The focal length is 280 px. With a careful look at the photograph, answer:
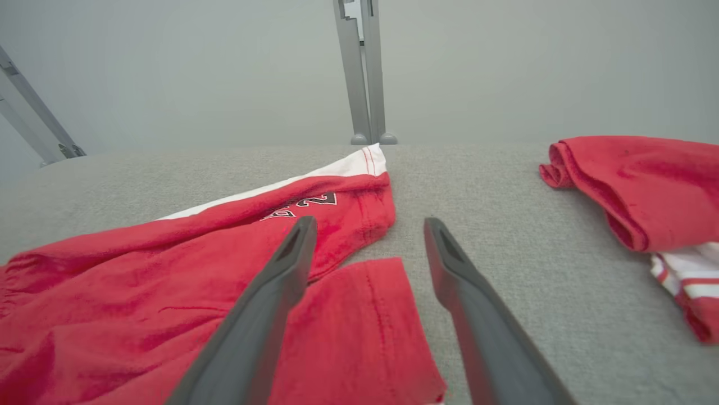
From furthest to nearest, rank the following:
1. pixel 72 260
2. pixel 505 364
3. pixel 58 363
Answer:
pixel 72 260 → pixel 58 363 → pixel 505 364

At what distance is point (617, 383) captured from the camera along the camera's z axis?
0.402 feet

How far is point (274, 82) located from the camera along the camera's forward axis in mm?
612

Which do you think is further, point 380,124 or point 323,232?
point 380,124

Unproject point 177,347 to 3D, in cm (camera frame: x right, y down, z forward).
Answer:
(-8.4, 6.7, 12.7)

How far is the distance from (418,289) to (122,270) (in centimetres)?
19.4

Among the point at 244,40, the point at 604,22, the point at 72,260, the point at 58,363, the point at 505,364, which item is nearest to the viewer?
the point at 505,364

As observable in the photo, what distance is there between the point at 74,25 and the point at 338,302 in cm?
94.1

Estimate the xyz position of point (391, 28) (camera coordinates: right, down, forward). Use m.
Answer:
(0.060, -0.314, 0.498)

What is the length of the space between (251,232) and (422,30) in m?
0.480

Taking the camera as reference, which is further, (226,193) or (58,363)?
(226,193)

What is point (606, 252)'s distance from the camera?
176mm

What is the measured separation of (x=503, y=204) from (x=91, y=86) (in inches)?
40.17

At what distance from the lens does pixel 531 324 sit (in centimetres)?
14.8

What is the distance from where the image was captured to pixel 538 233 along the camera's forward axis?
195 mm

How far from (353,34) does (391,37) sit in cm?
7.2

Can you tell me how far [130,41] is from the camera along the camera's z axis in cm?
61.4

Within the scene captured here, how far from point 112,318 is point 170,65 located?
0.674 meters

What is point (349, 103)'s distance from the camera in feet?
1.999

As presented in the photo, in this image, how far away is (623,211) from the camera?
0.578 ft

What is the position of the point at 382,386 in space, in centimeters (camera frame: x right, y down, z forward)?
(0.9, 6.7, 10.2)

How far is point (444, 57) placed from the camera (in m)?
0.510

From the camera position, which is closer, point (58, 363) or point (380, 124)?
point (58, 363)
